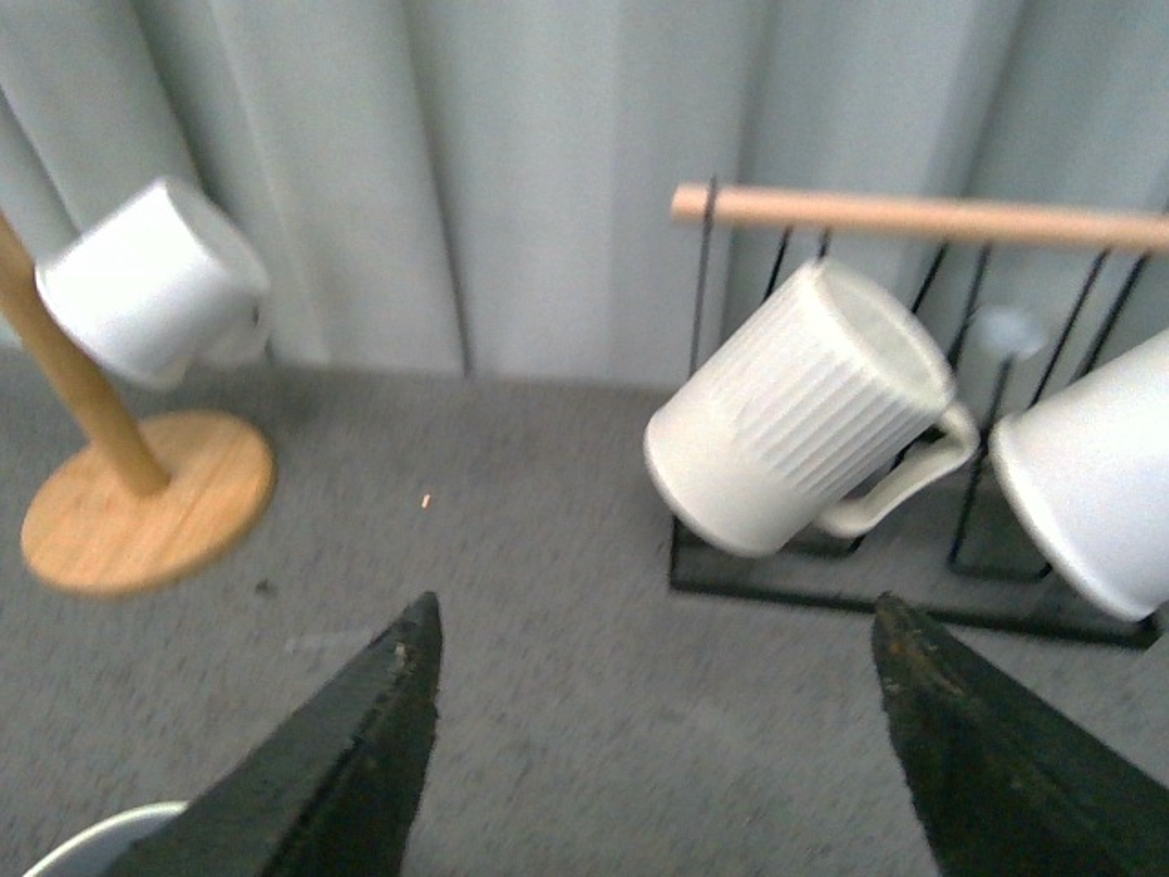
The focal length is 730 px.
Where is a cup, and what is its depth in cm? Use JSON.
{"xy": [830, 379], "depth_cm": 24.5}
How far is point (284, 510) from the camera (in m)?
0.405
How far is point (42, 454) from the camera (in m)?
0.445
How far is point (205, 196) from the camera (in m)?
0.435
